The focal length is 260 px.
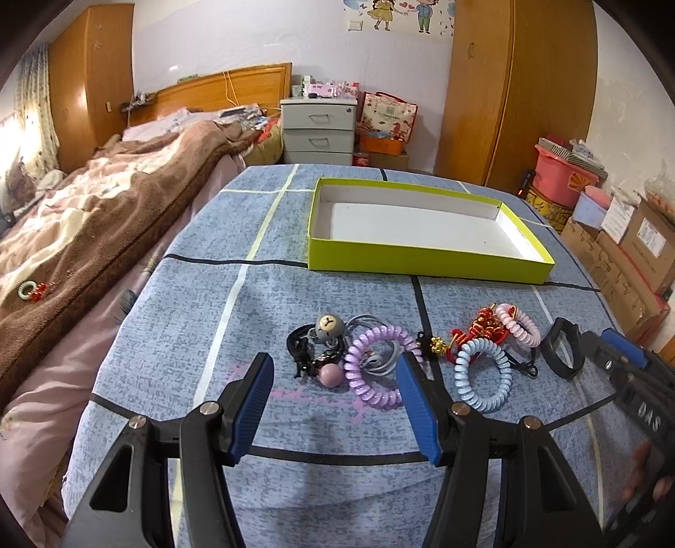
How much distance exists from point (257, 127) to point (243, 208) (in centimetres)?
122.5

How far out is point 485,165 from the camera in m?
0.922

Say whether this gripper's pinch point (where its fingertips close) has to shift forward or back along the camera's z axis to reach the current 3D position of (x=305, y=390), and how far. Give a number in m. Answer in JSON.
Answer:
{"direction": "forward", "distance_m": 0.025}

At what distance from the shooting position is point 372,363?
0.513 ft

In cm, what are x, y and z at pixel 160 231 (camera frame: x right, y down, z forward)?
(-38.0, -13.0, 46.8)

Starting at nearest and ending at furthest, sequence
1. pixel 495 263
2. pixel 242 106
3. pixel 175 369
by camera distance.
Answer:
pixel 175 369 < pixel 495 263 < pixel 242 106

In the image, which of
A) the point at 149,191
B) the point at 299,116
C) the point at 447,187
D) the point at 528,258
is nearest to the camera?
the point at 528,258

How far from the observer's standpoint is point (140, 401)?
0.130 metres

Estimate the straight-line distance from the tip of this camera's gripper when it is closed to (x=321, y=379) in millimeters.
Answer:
32

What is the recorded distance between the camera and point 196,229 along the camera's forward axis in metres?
0.274

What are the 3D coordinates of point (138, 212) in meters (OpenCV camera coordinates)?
(-0.426, -0.171, 0.431)

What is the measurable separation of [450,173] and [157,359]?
5.422 feet

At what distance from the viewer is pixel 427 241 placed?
277 millimetres

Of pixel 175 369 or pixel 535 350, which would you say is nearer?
pixel 175 369

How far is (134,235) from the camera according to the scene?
401mm

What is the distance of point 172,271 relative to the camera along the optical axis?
0.711ft

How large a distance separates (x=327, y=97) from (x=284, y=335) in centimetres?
156.9

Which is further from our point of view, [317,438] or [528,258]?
[528,258]

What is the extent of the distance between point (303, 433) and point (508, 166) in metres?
1.261

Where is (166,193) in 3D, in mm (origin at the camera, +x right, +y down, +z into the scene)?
(-424, -248, 527)

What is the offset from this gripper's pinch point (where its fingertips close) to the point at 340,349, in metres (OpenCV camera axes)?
(0.005, 0.004, 0.039)

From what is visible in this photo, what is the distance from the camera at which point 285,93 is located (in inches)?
51.07

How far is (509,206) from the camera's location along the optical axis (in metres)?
0.383

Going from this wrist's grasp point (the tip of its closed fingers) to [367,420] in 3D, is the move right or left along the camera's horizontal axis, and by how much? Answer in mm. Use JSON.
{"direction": "right", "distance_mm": 20}

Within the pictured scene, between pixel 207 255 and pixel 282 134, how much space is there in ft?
4.115

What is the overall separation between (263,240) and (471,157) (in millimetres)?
1258

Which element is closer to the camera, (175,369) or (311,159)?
(175,369)
